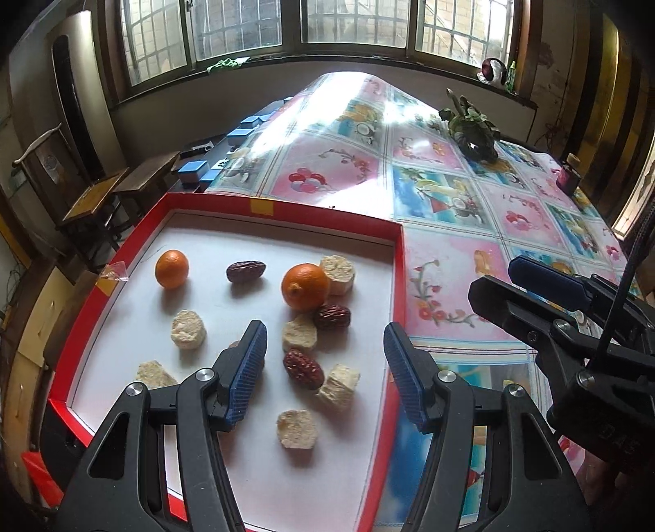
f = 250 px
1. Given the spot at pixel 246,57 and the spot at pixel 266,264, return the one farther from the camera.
The spot at pixel 246,57.
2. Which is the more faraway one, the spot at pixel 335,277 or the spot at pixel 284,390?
The spot at pixel 335,277.
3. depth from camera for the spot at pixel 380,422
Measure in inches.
About 5.5 inches.
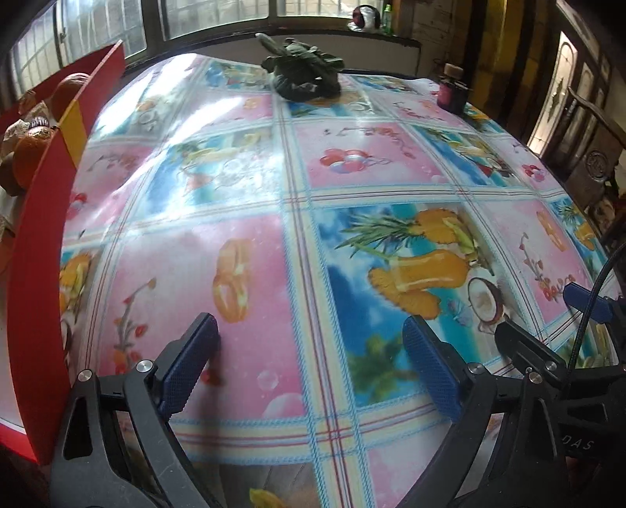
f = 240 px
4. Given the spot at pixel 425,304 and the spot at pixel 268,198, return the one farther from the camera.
The spot at pixel 268,198.
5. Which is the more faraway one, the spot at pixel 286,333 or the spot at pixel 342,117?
The spot at pixel 342,117.
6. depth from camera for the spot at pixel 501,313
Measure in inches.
About 4.6 inches.
